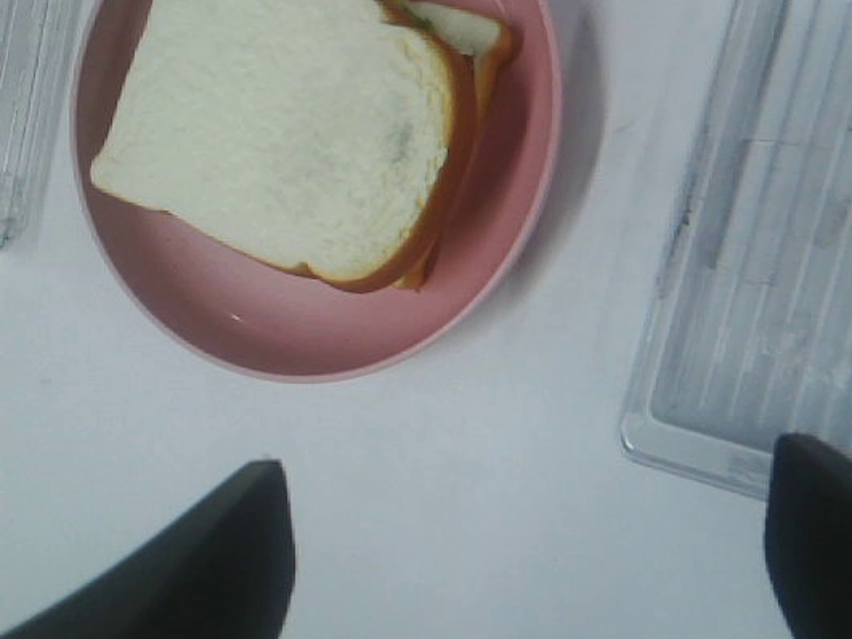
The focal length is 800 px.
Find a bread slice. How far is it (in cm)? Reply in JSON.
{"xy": [291, 118], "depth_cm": 27.7}
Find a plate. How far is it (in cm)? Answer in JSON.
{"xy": [265, 321], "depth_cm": 33.5}
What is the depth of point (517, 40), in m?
0.303
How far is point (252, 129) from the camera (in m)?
0.281
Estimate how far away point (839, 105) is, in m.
0.290
